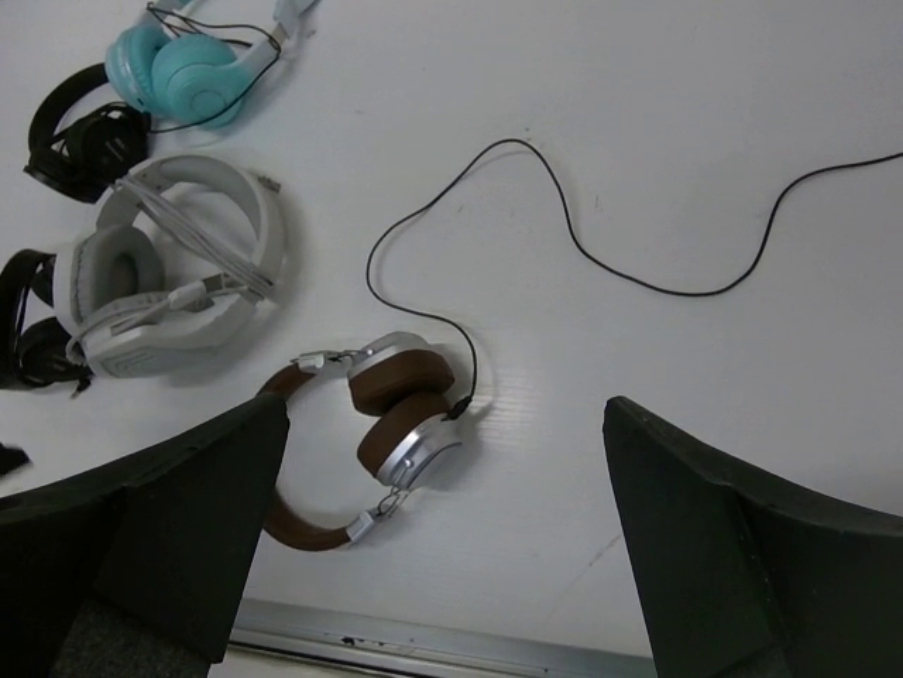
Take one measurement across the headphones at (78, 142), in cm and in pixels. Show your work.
True size: about 11.4 cm
Edges: (38, 178), (122, 103)
Size in the image = sqrt((122 - 38)^2 + (178 - 103)^2) = 113 px
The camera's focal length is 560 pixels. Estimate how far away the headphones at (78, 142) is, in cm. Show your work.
Distance from the camera = focal length * true size / size in the image = 560 * 11.4 / 113 = 56.5 cm
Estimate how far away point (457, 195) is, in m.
0.487
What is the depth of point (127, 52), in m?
0.531
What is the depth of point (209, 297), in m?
0.461
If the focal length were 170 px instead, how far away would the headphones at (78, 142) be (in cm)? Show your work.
Distance from the camera = focal length * true size / size in the image = 170 * 11.4 / 113 = 17.2 cm
